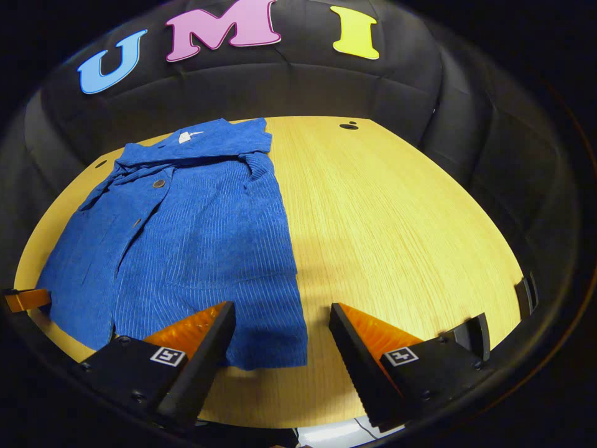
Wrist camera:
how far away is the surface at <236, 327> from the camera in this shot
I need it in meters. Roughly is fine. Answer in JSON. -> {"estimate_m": 0.13}
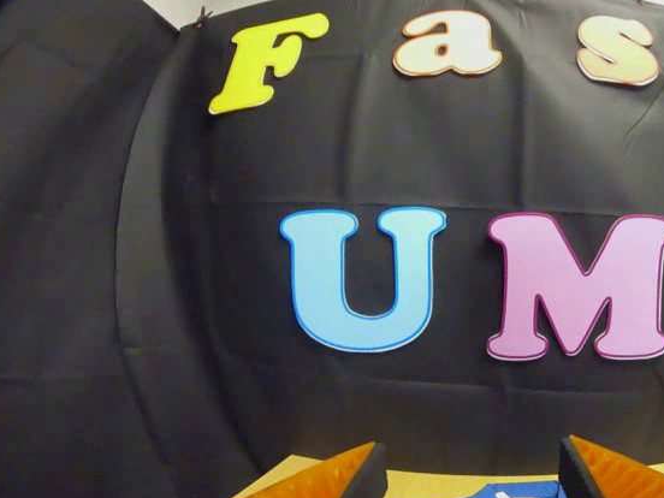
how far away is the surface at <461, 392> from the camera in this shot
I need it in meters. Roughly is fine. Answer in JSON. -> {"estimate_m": 0.68}
